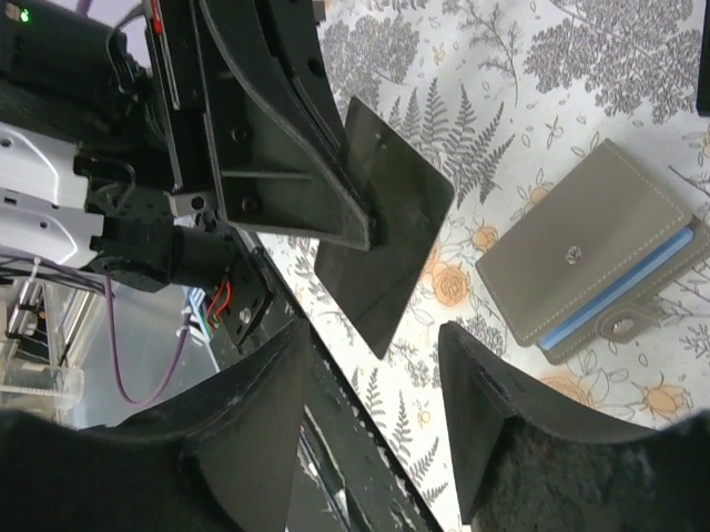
- How much distance separates the camera from the desk located at [567, 89]?
- 29.2 cm
- Given 7 cm, is the dark credit card located at [389, 249] nearer the camera than that?
- no
- Depth to the closed card holder located at [584, 255], please.
- 24.1 cm
- Say the depth of pixel [270, 490].
- 9.4 cm
- Find the depth of pixel [577, 394].
- 25.3 cm
